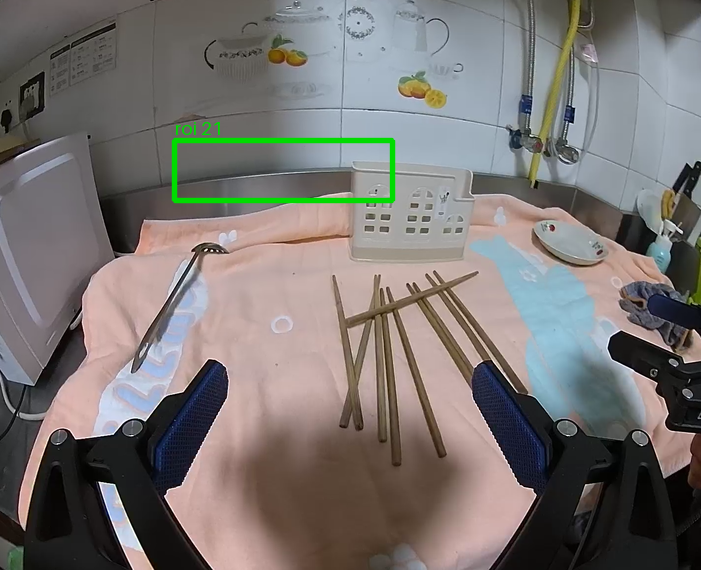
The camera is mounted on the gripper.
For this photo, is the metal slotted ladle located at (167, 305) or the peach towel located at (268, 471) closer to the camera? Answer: The peach towel.
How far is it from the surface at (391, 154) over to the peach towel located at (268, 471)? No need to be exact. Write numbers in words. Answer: Fifty-two centimetres.
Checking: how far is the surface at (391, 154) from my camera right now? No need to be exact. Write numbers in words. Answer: Fifty-two centimetres.
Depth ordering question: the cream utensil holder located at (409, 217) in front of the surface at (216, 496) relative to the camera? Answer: Nope.
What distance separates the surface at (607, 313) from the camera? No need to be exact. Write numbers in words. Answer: Thirty-six centimetres.
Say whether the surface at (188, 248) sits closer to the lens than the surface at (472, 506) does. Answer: Nope.
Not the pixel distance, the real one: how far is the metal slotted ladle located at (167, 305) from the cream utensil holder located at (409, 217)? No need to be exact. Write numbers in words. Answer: Thirty-five centimetres.
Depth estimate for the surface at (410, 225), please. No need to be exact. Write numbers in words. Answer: Forty-four centimetres.
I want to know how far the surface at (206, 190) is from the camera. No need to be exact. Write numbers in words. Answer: Forty-five centimetres.
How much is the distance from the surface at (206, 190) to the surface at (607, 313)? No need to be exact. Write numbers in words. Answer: Seventy centimetres.
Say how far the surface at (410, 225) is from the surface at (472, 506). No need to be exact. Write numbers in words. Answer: Thirty-seven centimetres.
